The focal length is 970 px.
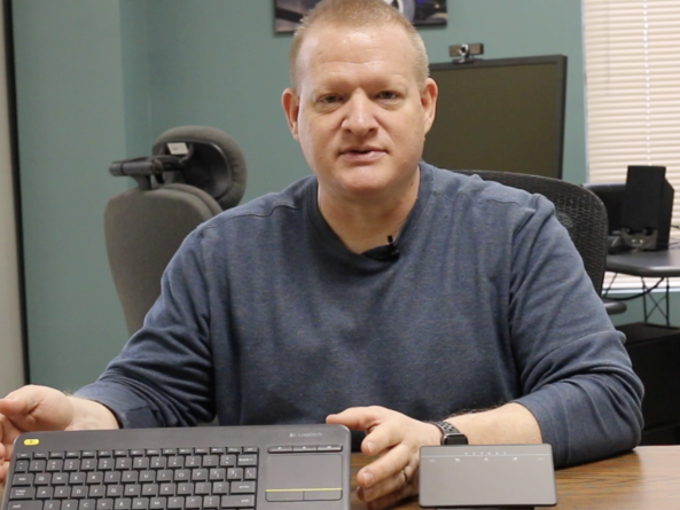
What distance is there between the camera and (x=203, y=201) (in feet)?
7.12

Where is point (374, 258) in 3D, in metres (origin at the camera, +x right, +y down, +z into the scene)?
(0.05, 0.01, 1.52)

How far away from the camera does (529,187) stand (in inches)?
66.2

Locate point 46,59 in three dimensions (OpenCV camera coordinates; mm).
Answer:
(-1082, -723, 3605)

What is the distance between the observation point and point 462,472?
1.02m

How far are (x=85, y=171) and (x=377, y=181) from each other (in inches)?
94.0

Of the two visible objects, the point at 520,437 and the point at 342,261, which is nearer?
the point at 520,437

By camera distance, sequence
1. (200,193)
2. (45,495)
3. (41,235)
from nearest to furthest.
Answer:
1. (45,495)
2. (200,193)
3. (41,235)

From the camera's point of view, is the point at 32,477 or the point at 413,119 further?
the point at 413,119

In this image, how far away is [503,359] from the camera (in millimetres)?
1485

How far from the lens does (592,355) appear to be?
131 centimetres

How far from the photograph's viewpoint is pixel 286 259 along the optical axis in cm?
155

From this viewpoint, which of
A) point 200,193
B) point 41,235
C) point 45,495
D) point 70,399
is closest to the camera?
point 45,495

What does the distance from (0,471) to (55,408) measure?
108 mm

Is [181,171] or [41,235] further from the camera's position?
[41,235]

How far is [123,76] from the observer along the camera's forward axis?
11.9 ft

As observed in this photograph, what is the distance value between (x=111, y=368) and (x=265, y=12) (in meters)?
2.69

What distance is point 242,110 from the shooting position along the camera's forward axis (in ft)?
12.9

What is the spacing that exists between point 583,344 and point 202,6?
2.98m

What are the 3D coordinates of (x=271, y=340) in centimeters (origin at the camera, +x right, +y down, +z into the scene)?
(-11, 13, 152)

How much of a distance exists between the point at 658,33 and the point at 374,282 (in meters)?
2.84

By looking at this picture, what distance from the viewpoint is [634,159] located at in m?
3.92

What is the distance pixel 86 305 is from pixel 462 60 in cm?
172
